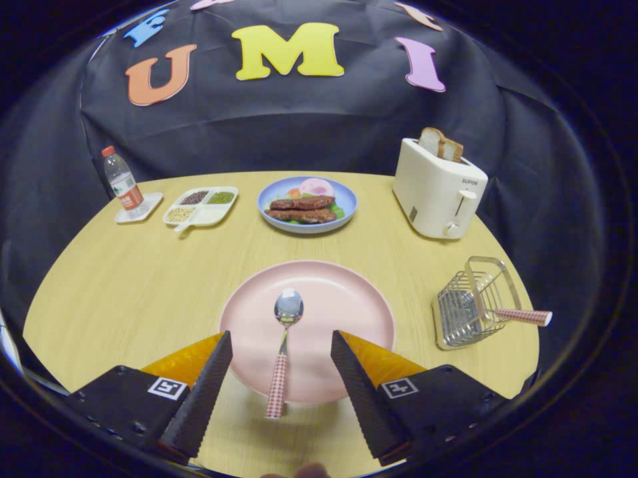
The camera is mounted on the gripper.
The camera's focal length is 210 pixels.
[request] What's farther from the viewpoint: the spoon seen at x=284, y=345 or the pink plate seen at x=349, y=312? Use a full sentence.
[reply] Between the spoon seen at x=284, y=345 and the pink plate seen at x=349, y=312, the one lying at greater depth is the pink plate.
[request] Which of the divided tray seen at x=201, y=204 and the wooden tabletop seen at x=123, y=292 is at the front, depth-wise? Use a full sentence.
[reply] Depth-wise, of the divided tray seen at x=201, y=204 and the wooden tabletop seen at x=123, y=292, the nearer is the wooden tabletop.
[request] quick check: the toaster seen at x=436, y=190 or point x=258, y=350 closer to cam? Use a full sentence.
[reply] Weighing the toaster seen at x=436, y=190 against point x=258, y=350 for camera distance, the nearer is point x=258, y=350.
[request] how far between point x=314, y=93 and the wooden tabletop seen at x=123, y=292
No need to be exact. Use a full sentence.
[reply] The real-world distance between point x=314, y=93 and the wooden tabletop seen at x=123, y=292 is approximately 783 mm.
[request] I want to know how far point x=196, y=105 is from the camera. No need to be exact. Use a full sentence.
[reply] From the viewpoint of this photo, point x=196, y=105 is 502 mm away.
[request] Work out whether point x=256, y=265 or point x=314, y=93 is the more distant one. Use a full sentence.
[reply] Out of point x=256, y=265 and point x=314, y=93, the one further from the camera is point x=314, y=93.
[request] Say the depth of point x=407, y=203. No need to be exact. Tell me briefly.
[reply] The distance from the camera to point x=407, y=203 is 421 mm.
